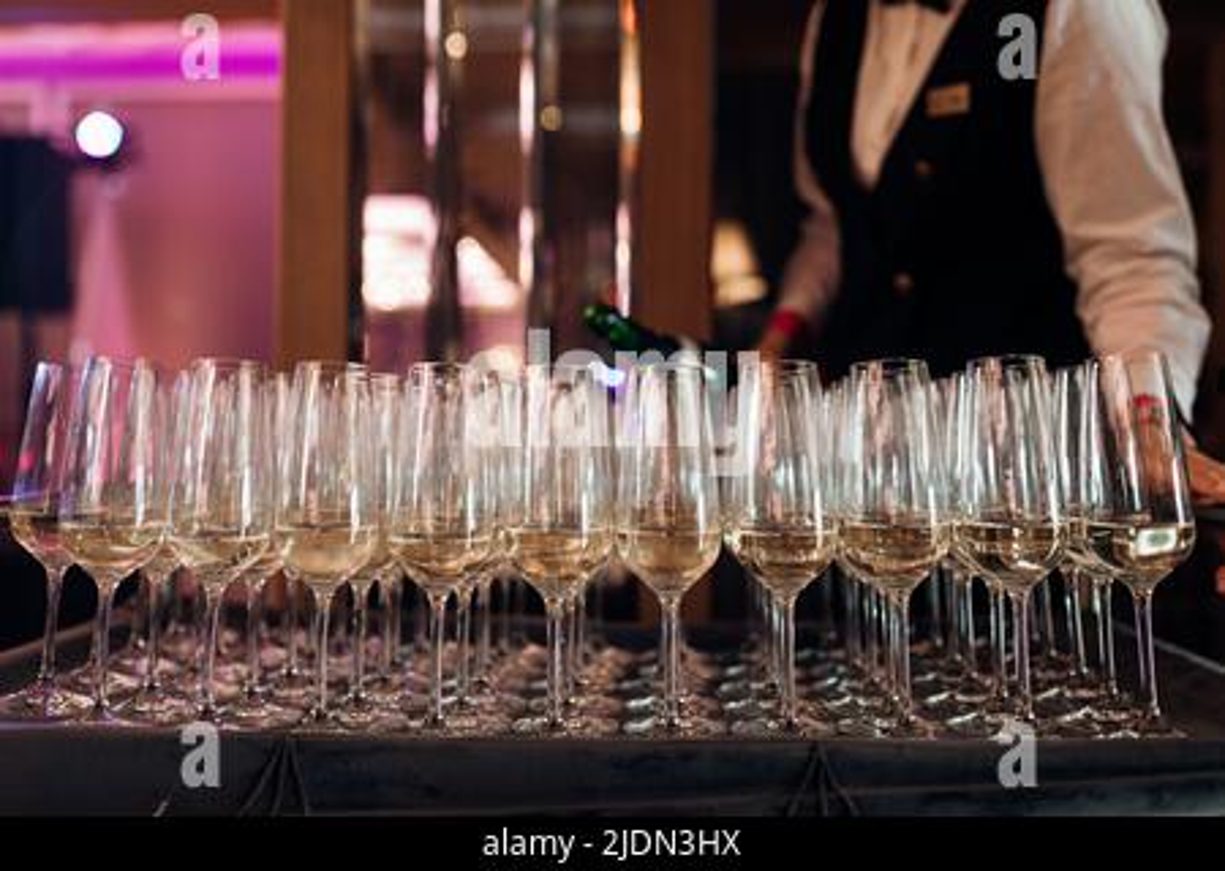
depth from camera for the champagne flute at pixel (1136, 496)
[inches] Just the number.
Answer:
40.1
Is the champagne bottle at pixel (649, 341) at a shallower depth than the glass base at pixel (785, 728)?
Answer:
Nope
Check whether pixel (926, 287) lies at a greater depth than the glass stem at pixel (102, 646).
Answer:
Yep
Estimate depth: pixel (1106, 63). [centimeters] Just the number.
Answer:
146.2
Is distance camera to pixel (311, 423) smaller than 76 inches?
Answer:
Yep
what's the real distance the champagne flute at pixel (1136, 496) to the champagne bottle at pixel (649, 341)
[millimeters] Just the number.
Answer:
573
